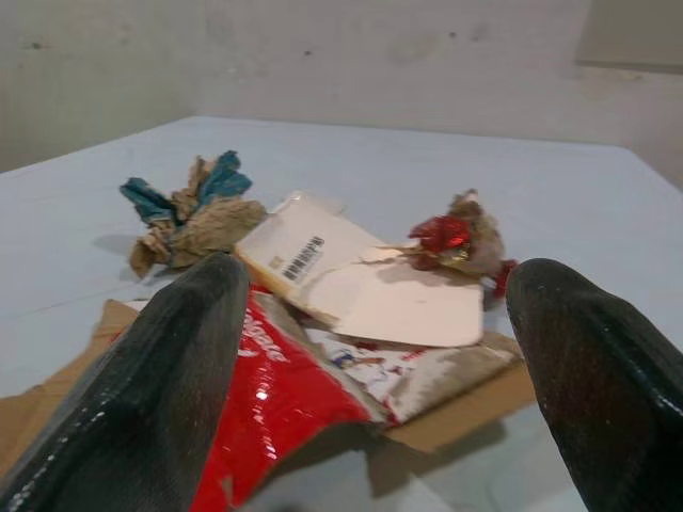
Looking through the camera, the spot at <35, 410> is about 0.194 m away.
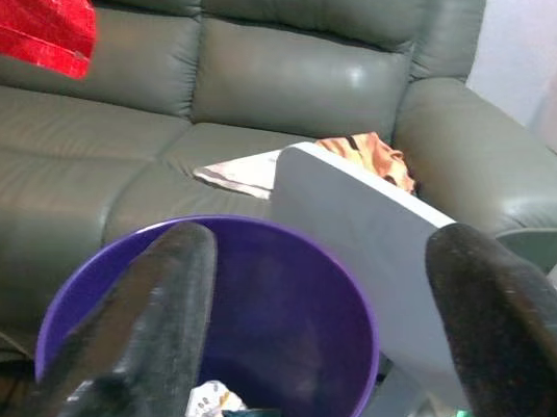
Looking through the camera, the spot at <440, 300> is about 0.090 m away.
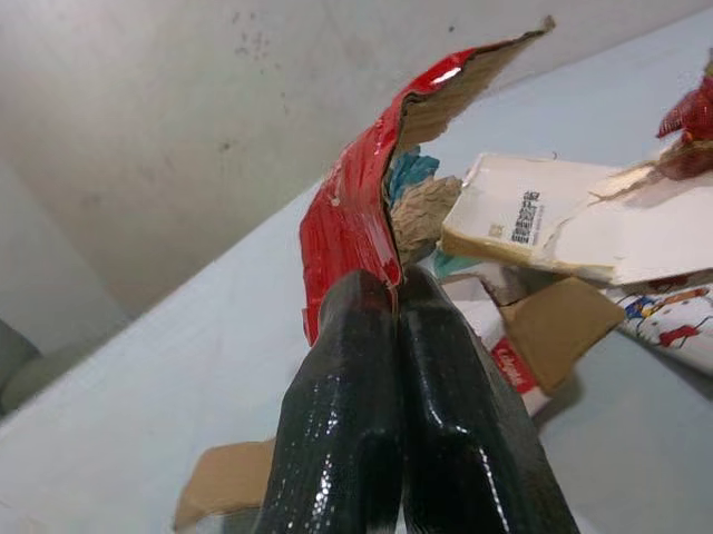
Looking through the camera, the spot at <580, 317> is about 0.156 m away.
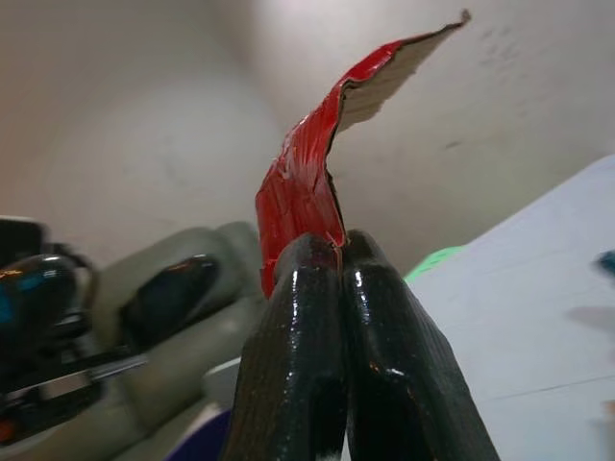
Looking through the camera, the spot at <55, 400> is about 0.169 m away.
